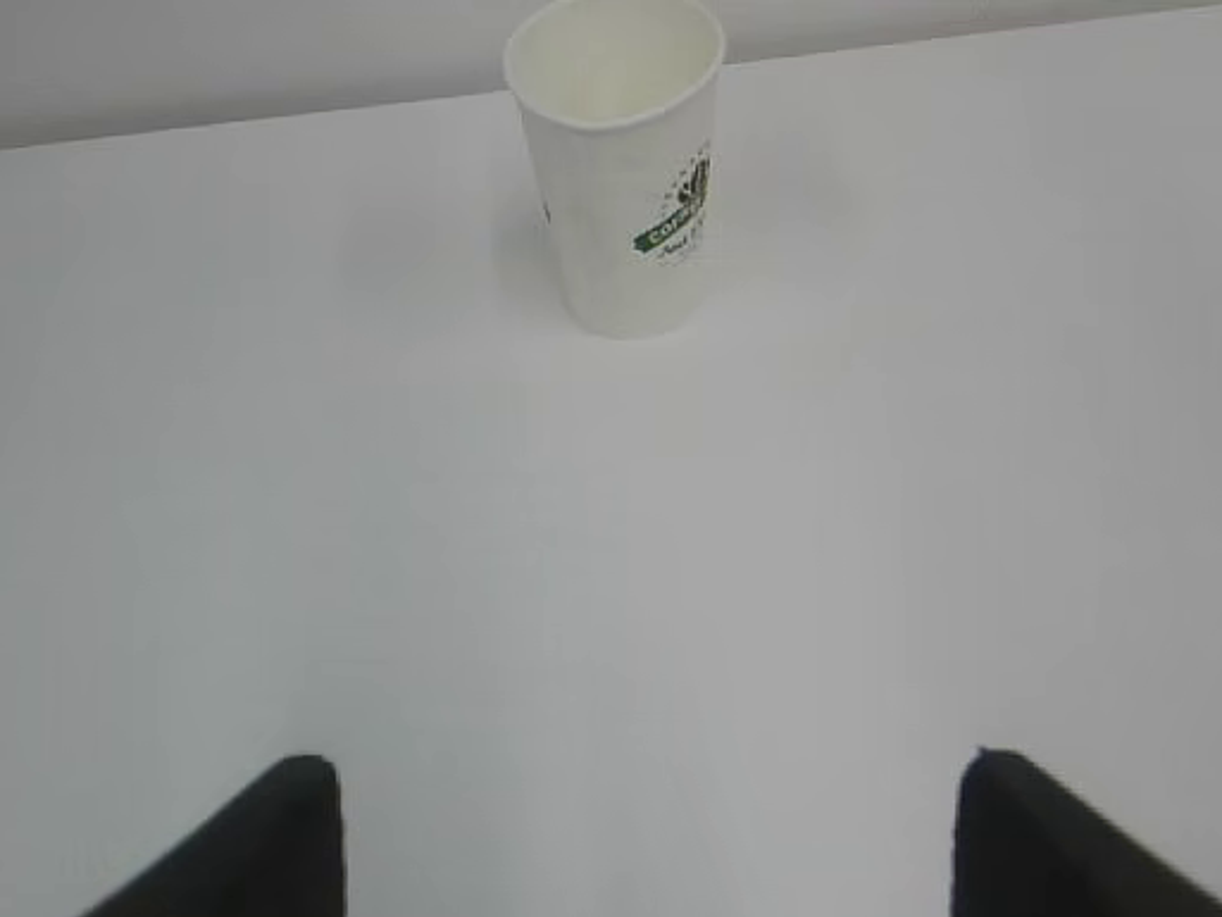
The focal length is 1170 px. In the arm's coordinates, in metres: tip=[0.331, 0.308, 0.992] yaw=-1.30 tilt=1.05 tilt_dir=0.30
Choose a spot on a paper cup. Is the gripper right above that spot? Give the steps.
Paper cup: at (620, 163)
Spot straight below the gripper: below the image
Error right in the image: about -0.013 m
Error up in the image: about 0.316 m
Image right, in the arm's axes = (cos(yaw), sin(yaw)) = (cos(-1.30), sin(-1.30)) = (0.267, -0.964)
Image up, in the arm's axes = (-sin(yaw), cos(yaw)) = (0.964, 0.267)
Move = error right * image right + error up * image up = -0.013 * (0.267, -0.964) + 0.316 * (0.964, 0.267) = (0.301, 0.097) m
Goal = tip + move = (0.331, 0.308) + (0.301, 0.097) = (0.632, 0.405) m
Distance to move = sqrt(0.301^2 + 0.097^2) = 0.316 m
Lined up (within 0.02 m)? 0.316 >= 0.02, so no
